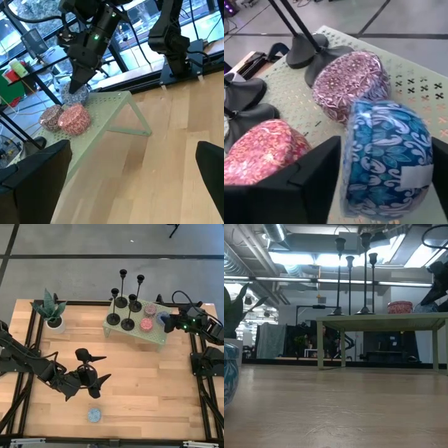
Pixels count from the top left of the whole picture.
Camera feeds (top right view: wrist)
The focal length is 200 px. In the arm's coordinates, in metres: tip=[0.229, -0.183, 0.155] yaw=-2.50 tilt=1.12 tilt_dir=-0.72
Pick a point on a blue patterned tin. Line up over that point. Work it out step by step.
Blue patterned tin: at (385, 155)
Where the gripper would land: (385, 144)
Offset right in the picture ≈ 0.006 m
Offset up in the picture ≈ -0.018 m
Picture right, in the arm's axes = (cos(yaw), sin(yaw)) = (cos(-2.50), sin(-2.50)) = (-0.801, -0.598)
Picture up, in the arm's axes = (-sin(yaw), cos(yaw)) = (0.598, -0.801)
Move = offset right × picture right + offset up × picture up = 0.006 × (-0.801, -0.598) + (-0.018) × (0.598, -0.801) = (-0.016, 0.011) m
Target = tip + move = (0.229, -0.183) + (-0.016, 0.011) = (0.213, -0.172) m
Distance to move = √((-0.016)² + 0.011²) = 0.019 m
Lined up before the move (within 0.02 m)? 0.019 < 0.02, so yes
